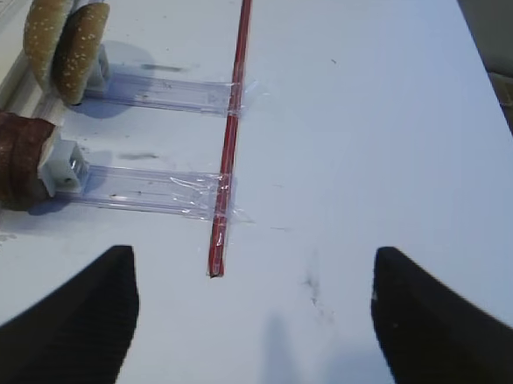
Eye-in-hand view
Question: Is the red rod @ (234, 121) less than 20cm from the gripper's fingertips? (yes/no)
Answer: no

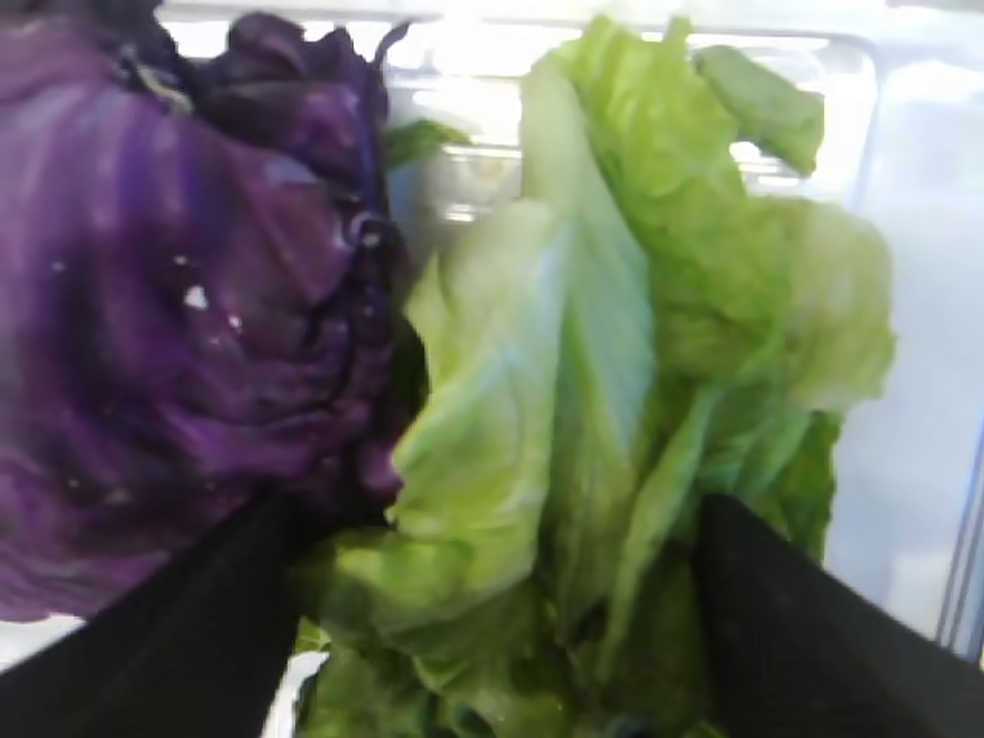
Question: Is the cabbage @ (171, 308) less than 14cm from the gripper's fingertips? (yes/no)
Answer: yes

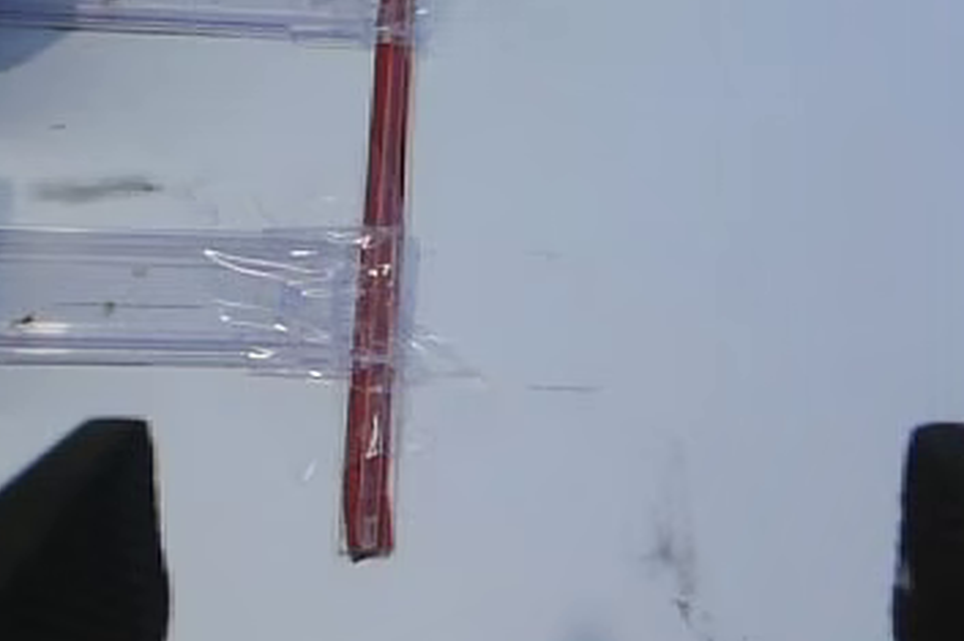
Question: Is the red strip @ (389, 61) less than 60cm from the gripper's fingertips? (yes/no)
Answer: yes

